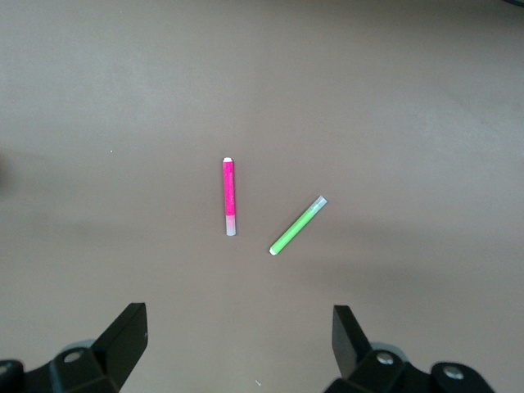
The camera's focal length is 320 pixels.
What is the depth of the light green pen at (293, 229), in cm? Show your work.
Real size ~ 13.4 cm
Opposite edges: (271, 253), (324, 198)
Size in the image = sqrt((324 - 271)**2 + (253 - 198)**2) = 76 px
Distance from the camera = focal length * real size / size in the image = 320 * 13.4 / 76 = 56.4 cm
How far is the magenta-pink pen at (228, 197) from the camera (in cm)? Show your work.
Real size ~ 13.4 cm
Opposite edges: (227, 157), (230, 235)
Size in the image = sqrt((230 - 227)**2 + (235 - 157)**2) = 78 px
Distance from the camera = focal length * real size / size in the image = 320 * 13.4 / 78 = 55.0 cm
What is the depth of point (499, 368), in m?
0.61
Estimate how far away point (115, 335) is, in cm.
12.0
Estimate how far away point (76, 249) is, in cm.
56.2
